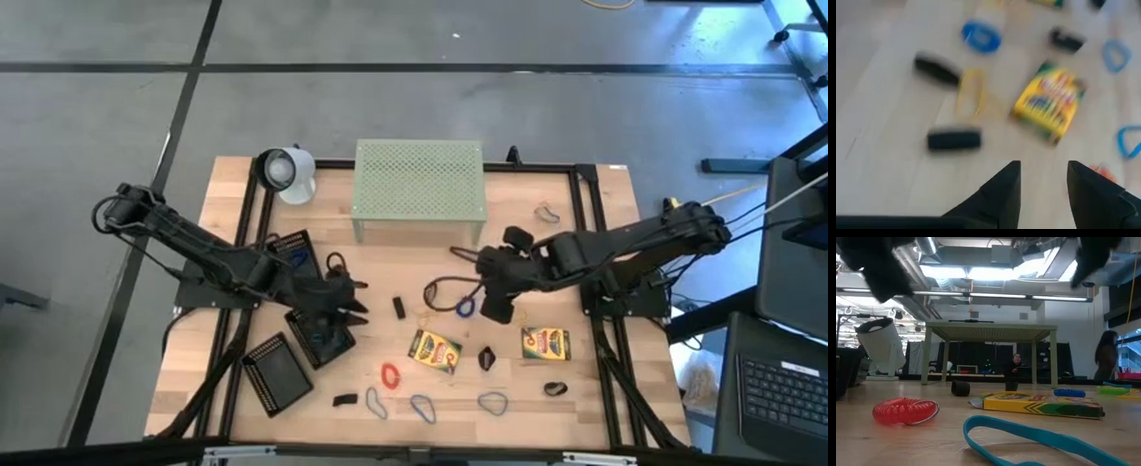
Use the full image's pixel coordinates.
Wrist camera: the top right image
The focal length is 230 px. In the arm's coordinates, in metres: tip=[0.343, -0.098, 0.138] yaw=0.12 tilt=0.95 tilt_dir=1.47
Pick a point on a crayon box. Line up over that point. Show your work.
Crayon box: at (1050, 101)
Going straight down, the gripper lands at: (991, 225)
Error right in the picture ≈ 0.061 m
Error up in the picture ≈ 0.150 m
Picture right, in the arm's axes = (cos(yaw), sin(yaw)) = (cos(0.12), sin(0.12)) = (0.993, 0.120)
Picture up, in the arm's axes = (-sin(yaw), cos(yaw)) = (-0.120, 0.993)
Move = error right · picture right + error up · picture up = 0.061 · (0.993, 0.120) + 0.150 · (-0.120, 0.993) = (0.043, 0.156) m
Goal = tip + move = (0.343, -0.098) + (0.043, 0.156) = (0.386, 0.058) m
Length of the move = √(0.043² + 0.156²) = 0.162 m
Lined up already (within 0.02 m)? 0.162 ≥ 0.02, so no
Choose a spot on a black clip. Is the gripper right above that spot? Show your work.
Black clip: at (955, 140)
Going straight down, the gripper lands at: (991, 225)
Error right in the picture ≈ -0.046 m
Error up in the picture ≈ 0.076 m
Picture right, in the arm's axes = (cos(yaw), sin(yaw)) = (cos(0.12), sin(0.12)) = (0.993, 0.120)
Picture up, in the arm's axes = (-sin(yaw), cos(yaw)) = (-0.120, 0.993)
Move = error right · picture right + error up · picture up = -0.046 · (0.993, 0.120) + 0.076 · (-0.120, 0.993) = (-0.055, 0.070) m
Goal = tip + move = (0.343, -0.098) + (-0.055, 0.070) = (0.288, -0.028) m
Length of the move = √((-0.055)² + 0.070²) = 0.089 m
Lined up (within 0.02 m)? 0.089 ≥ 0.02, so no
